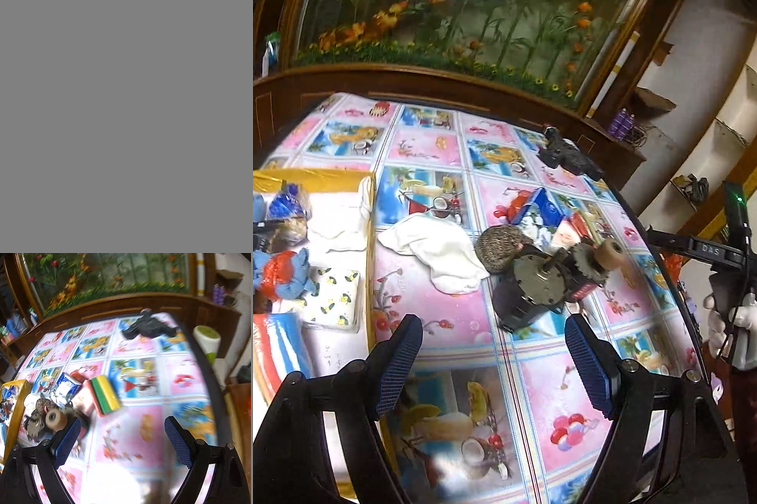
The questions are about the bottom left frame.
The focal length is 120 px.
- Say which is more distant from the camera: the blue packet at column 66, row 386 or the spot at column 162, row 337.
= spot at column 162, row 337
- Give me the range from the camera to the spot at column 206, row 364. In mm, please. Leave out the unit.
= 280
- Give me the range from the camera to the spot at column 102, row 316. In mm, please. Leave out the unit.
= 1152
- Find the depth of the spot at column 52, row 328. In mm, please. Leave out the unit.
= 1270
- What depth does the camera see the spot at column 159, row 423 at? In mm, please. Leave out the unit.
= 221
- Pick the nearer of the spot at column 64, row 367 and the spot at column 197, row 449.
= spot at column 197, row 449
